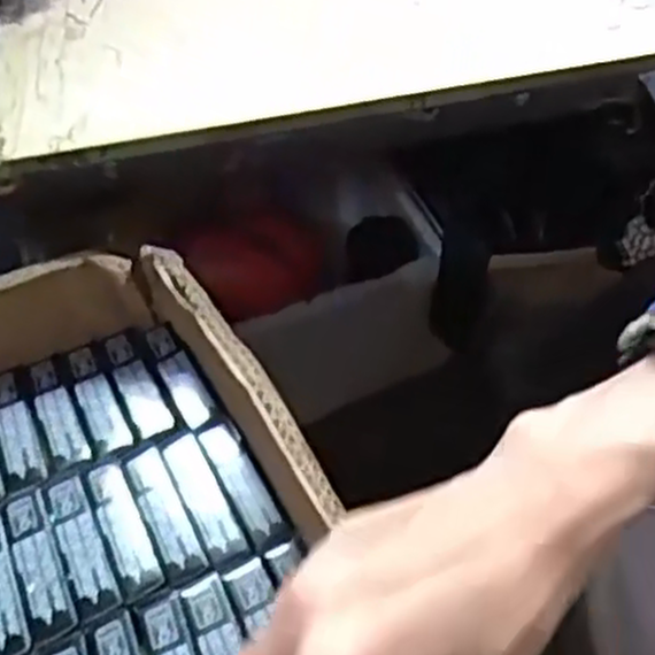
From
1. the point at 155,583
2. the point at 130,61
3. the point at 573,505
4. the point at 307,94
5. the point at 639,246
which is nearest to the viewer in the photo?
the point at 573,505

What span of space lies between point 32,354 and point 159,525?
0.12 m

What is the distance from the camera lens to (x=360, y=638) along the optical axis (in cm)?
27.2

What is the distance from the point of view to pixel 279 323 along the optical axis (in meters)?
0.82

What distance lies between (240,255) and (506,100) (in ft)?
1.56

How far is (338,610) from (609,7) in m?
0.36

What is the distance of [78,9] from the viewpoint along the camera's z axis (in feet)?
1.67

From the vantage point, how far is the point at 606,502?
273mm

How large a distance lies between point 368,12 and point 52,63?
19.3cm

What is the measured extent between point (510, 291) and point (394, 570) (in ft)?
2.00

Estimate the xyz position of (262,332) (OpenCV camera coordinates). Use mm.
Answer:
(-56, 3, 817)

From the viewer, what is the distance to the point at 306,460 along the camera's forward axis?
0.38m

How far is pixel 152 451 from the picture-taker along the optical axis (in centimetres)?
46.3

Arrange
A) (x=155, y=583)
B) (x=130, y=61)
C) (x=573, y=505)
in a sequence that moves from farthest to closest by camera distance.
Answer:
(x=130, y=61) > (x=155, y=583) > (x=573, y=505)

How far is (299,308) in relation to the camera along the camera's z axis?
0.83 meters

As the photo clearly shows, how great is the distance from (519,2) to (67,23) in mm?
259

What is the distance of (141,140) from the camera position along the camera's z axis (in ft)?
1.45

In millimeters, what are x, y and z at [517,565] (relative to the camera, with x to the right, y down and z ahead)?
(56, 69, 274)

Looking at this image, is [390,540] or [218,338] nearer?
[390,540]

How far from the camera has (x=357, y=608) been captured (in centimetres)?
27.5

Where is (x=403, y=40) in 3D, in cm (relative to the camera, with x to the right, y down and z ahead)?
(4.8, -18.1, 56.3)

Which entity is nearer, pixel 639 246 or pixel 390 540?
pixel 390 540

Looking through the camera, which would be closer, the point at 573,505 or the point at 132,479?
the point at 573,505
